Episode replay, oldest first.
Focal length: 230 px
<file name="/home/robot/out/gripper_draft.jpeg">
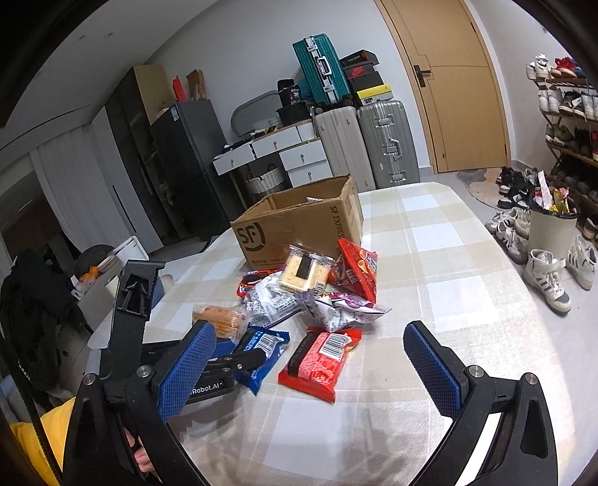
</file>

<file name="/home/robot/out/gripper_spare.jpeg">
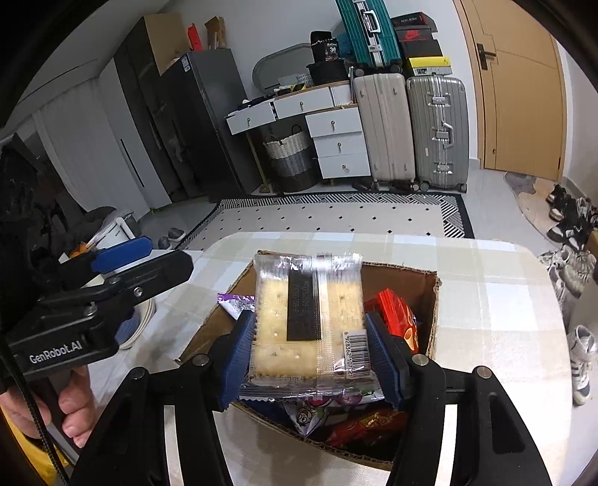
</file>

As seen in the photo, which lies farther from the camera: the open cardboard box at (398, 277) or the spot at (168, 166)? The spot at (168, 166)
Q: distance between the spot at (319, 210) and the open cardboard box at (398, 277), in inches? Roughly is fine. 55 in
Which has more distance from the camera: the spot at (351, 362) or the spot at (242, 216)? The spot at (242, 216)
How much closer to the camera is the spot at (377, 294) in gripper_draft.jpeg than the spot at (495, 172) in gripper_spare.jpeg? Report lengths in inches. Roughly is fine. 43 in
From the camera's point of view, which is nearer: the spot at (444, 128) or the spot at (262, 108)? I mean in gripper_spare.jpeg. The spot at (444, 128)
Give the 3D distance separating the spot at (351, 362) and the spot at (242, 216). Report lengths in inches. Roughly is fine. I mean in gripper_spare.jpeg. 71 in
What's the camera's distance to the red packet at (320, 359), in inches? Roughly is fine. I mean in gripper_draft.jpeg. 8 in
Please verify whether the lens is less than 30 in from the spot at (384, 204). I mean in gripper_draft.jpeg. Yes
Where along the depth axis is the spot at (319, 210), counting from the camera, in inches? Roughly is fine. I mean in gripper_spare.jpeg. 61 in
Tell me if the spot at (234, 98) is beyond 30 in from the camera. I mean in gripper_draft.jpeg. Yes
